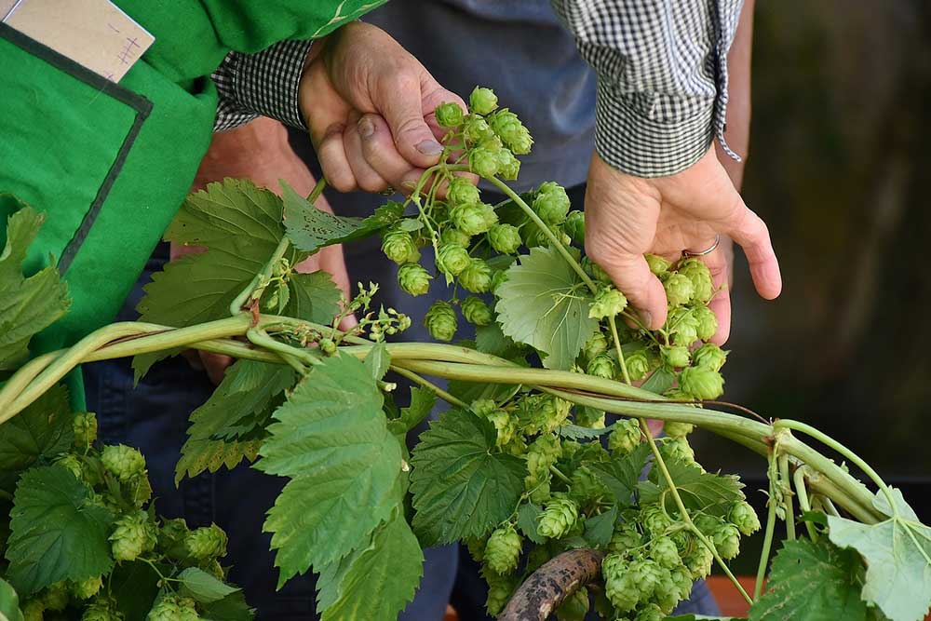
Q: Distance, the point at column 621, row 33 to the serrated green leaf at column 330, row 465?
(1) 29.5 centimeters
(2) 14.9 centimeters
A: 1
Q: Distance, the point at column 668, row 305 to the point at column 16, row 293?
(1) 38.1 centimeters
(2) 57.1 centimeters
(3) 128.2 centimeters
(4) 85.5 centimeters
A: 1
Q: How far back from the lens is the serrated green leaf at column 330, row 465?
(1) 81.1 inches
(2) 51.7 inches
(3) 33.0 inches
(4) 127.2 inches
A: 3
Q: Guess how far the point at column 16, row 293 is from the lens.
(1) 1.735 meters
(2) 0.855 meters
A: 2
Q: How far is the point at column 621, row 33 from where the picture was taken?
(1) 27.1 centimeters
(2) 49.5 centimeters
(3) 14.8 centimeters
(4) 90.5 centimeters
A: 4
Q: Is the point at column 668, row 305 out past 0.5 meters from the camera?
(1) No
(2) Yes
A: 2
